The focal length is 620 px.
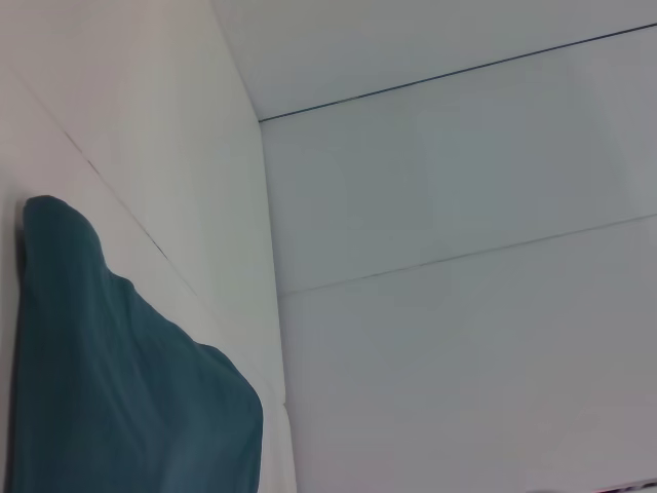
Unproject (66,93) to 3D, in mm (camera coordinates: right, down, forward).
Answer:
(-173, -106, 428)

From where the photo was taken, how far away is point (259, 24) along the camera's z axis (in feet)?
3.34

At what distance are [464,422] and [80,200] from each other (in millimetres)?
621

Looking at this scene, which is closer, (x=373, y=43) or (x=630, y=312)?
(x=630, y=312)

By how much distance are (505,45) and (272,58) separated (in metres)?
0.41

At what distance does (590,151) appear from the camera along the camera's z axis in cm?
101.0

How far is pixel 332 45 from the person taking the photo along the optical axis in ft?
3.51

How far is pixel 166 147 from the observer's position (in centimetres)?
62.0

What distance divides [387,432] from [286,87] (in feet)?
2.06

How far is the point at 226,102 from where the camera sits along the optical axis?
37.18 inches

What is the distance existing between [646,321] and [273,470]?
54.0 cm

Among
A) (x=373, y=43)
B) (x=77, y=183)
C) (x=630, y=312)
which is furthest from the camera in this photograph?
(x=373, y=43)

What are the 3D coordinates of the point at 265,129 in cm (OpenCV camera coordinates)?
(-10.7, -23.0, 119.6)

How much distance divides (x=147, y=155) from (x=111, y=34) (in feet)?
0.34

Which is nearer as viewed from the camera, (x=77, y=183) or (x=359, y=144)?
(x=77, y=183)

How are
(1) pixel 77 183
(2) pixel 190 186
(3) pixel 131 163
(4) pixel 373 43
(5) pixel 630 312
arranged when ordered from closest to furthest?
(1) pixel 77 183 < (3) pixel 131 163 < (2) pixel 190 186 < (5) pixel 630 312 < (4) pixel 373 43

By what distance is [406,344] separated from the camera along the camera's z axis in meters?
0.93

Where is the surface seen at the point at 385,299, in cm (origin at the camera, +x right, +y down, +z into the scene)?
(9.9, 7.7, 96.9)

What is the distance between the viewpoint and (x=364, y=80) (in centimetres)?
114.1

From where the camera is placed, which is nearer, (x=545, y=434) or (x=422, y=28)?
(x=545, y=434)

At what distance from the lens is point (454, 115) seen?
1107 mm

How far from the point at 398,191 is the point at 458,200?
0.332ft

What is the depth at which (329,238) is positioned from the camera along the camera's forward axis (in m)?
1.05
